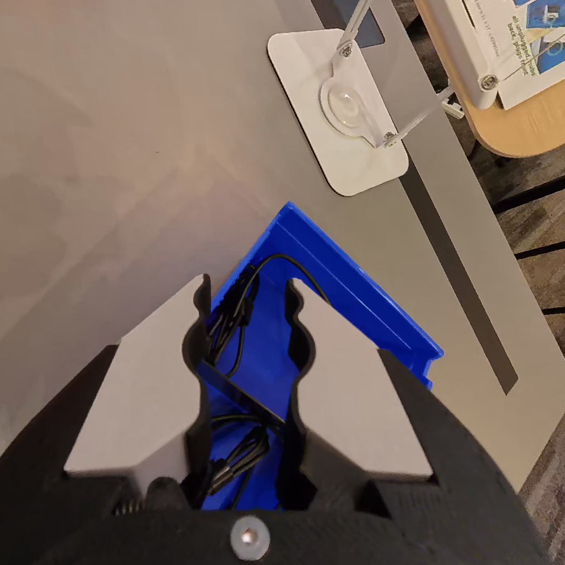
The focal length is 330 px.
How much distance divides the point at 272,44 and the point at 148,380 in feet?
1.620

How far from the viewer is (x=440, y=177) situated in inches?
22.64

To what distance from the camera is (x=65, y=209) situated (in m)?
0.282

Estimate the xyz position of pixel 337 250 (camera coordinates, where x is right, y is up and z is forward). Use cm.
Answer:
(4.5, 2.4, 29.3)

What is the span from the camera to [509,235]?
2040 millimetres

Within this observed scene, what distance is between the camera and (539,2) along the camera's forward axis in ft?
1.058

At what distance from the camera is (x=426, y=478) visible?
6.2 centimetres

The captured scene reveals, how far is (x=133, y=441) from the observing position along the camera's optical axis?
61 millimetres

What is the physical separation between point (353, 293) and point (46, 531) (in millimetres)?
297

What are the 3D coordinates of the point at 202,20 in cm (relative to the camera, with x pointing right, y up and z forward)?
(-9.7, 30.1, 40.7)

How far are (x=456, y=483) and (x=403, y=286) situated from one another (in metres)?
0.438

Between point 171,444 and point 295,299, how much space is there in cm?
6.9

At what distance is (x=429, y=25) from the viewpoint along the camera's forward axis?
1.122 ft

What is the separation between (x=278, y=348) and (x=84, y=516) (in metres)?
0.309

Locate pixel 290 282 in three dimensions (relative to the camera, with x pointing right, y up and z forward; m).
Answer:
(0.002, -0.001, 0.128)

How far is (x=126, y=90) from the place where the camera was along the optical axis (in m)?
0.338

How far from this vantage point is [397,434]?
0.070 m
